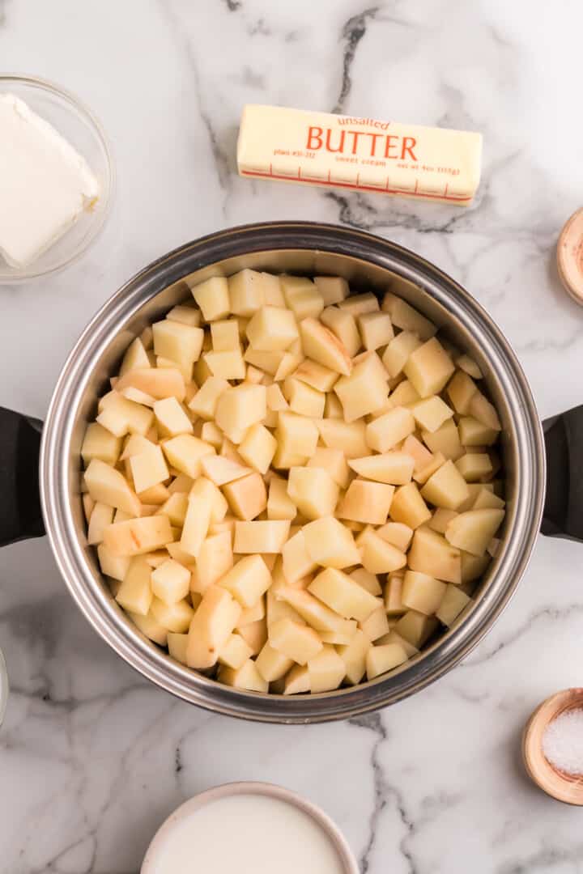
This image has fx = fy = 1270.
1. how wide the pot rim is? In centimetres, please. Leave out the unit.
23.1
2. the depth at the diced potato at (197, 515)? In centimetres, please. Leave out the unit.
58.8
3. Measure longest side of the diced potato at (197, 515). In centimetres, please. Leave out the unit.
3.6
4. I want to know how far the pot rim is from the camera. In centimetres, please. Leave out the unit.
58.4
